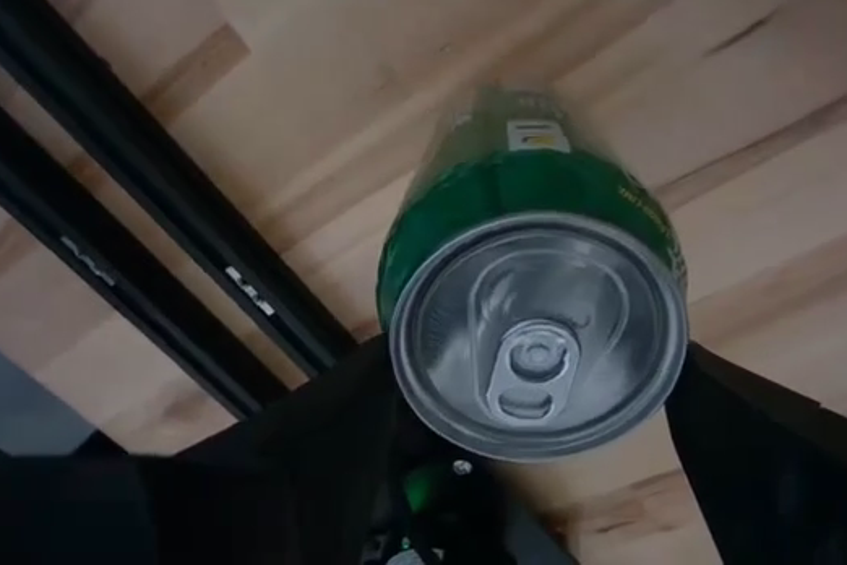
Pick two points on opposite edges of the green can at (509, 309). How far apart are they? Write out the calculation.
Actual size: about 6.1 cm
Edge pixels: (414, 409), (635, 178)
Apparent size = sqrt((635 - 414)^2 + (409 - 178)^2) = 320 px
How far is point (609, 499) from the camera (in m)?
0.30
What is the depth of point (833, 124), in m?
0.19
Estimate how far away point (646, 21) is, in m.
0.18
